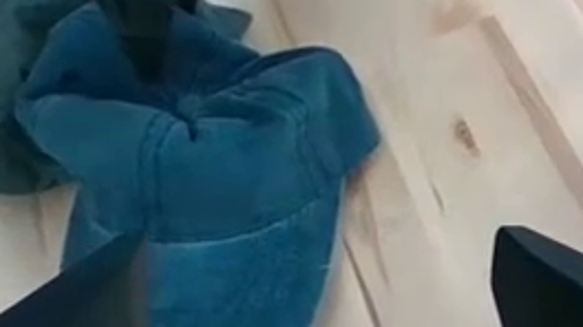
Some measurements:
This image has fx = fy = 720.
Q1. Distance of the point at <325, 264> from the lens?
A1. 378mm

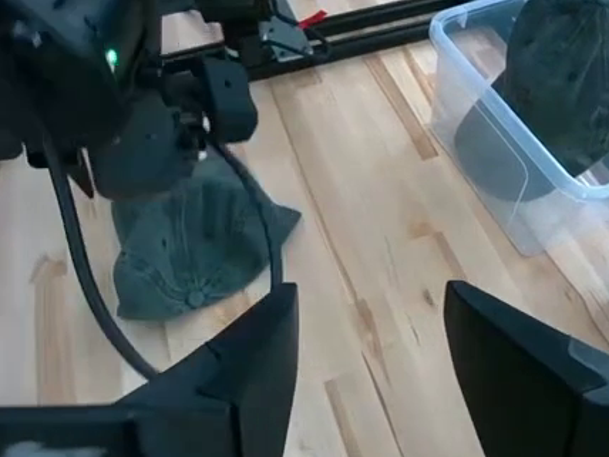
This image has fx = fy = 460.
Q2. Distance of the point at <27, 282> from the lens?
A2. 511mm

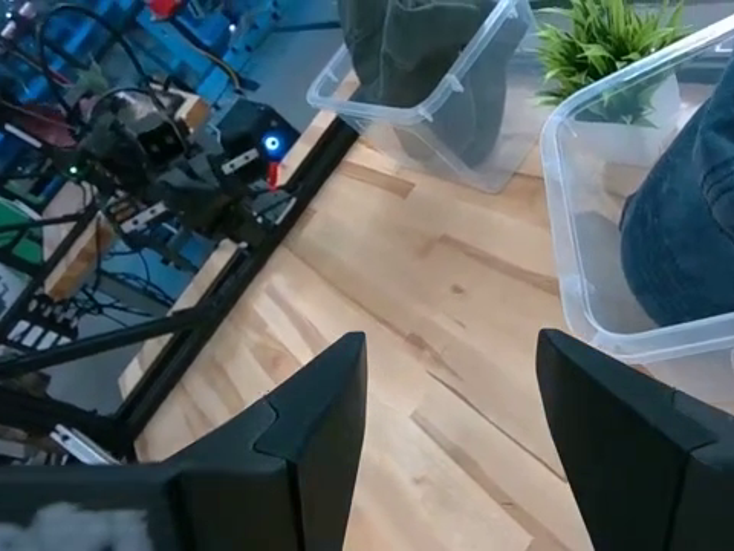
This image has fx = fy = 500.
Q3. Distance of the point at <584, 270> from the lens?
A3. 254mm

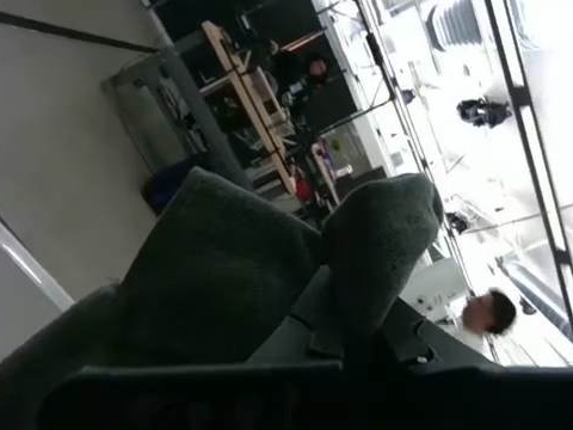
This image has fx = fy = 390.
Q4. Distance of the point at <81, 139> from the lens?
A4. 2121mm

